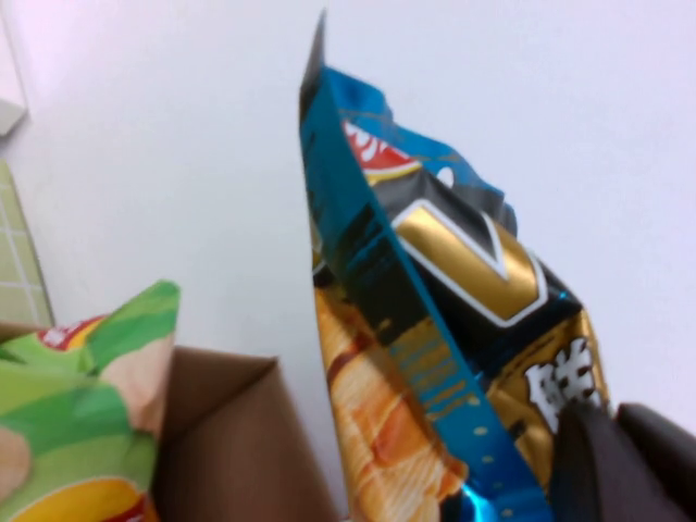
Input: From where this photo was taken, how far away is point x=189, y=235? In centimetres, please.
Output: It's 40.1 centimetres away.
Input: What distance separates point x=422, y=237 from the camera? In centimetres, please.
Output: It's about 11.3 centimetres away.
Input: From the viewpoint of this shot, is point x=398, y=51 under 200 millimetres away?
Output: No
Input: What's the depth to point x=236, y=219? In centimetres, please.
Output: About 38.2 centimetres.
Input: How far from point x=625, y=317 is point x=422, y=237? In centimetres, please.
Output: That's roughly 18.1 centimetres.
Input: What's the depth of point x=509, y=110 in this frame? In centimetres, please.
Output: About 31.3 centimetres.
